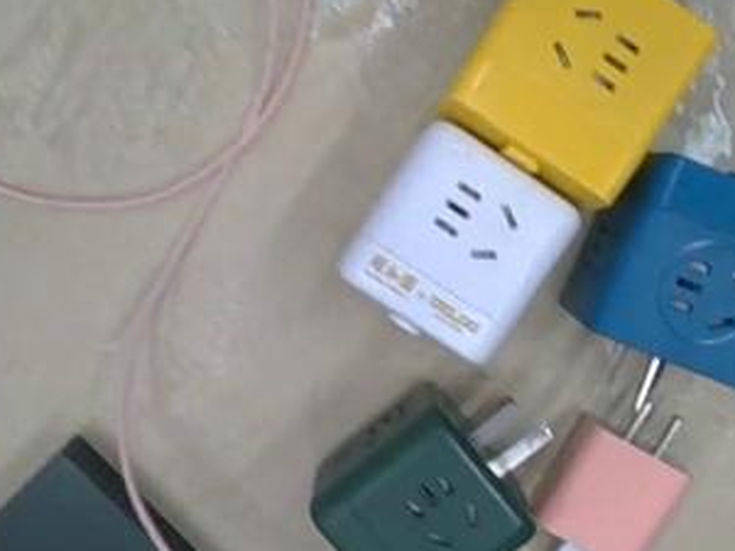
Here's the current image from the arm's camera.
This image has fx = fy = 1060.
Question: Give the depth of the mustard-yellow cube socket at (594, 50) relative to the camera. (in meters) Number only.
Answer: 0.303

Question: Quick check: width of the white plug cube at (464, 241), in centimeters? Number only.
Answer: 5.5

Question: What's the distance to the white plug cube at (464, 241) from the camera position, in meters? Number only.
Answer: 0.321

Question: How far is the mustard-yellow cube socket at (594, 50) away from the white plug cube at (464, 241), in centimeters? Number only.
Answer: 6.6

